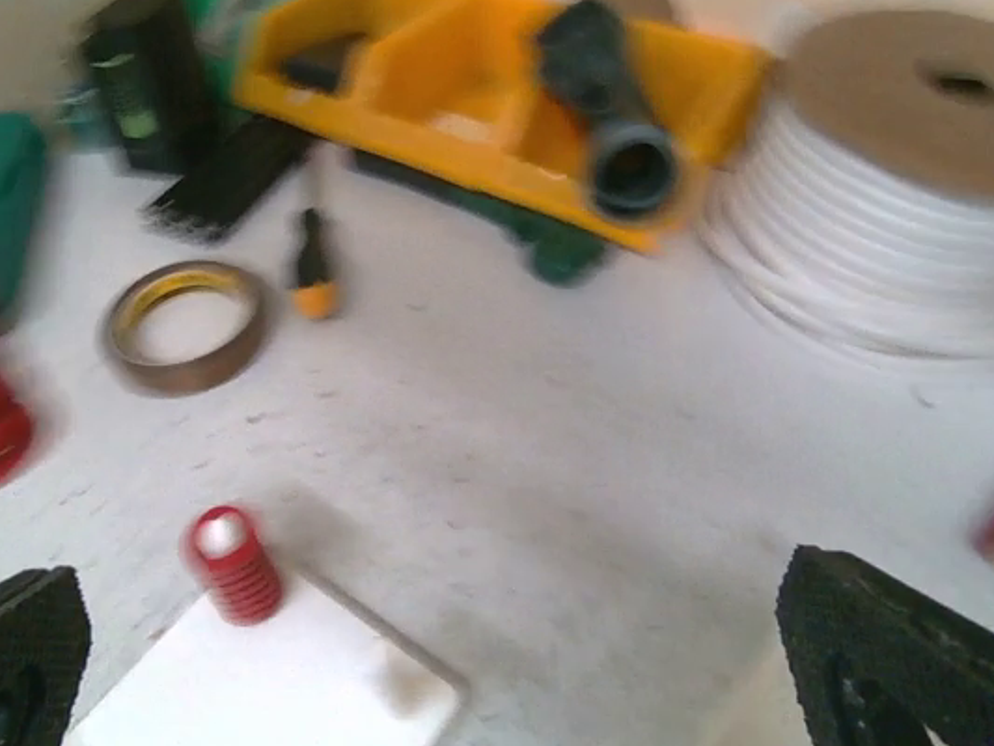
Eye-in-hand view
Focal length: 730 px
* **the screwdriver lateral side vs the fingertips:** left
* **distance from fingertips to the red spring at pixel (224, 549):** 8.1 inches
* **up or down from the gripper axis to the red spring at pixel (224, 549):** down
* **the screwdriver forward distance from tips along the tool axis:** 13.1 inches
